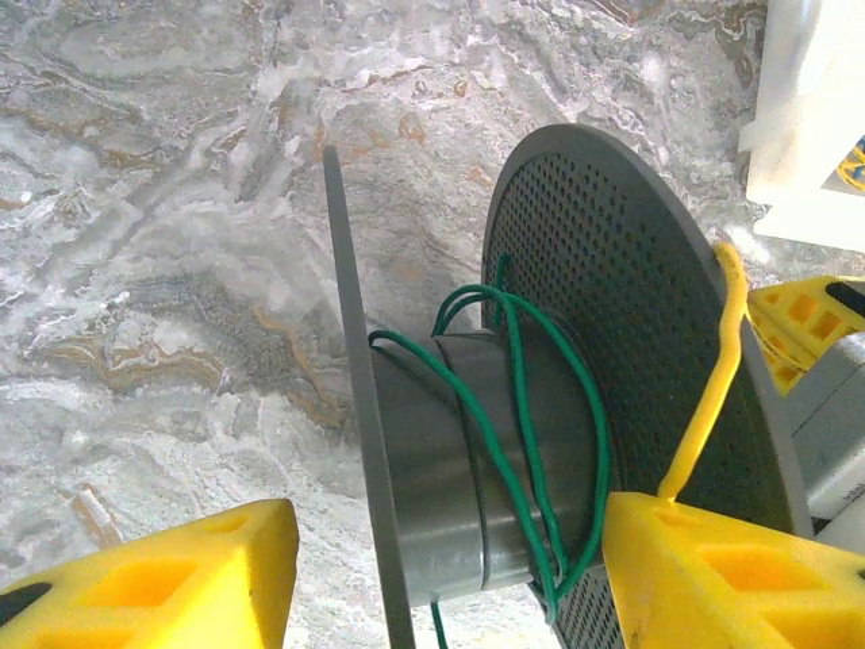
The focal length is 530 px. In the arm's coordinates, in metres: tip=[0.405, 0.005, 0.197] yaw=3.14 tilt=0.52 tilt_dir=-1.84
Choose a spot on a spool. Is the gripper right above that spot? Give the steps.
Spool: pixel (460, 448)
Where the gripper would land: (422, 472)
Error right in the picture ~ 0.010 m
Error up in the picture ~ 0.005 m
Picture right, in the arm's axes = (cos(yaw), sin(yaw)) = (cos(3.14), sin(3.14)) = (-1.000, 0.002)
Picture up, in the arm's axes = (-sin(yaw), cos(yaw)) = (-0.002, -1.000)
Move = error right * picture right + error up * picture up = 0.010 * (-1.000, 0.002) + 0.005 * (-0.002, -1.000) = (-0.010, -0.005) m
Target = tip + move = (0.405, 0.005) + (-0.010, -0.005) = (0.395, 0.000) m
Distance to move = sqrt((-0.010)**2 + (-0.005)**2) = 0.011 m
Lined up (within 0.02 m)? 0.011 < 0.02, so yes
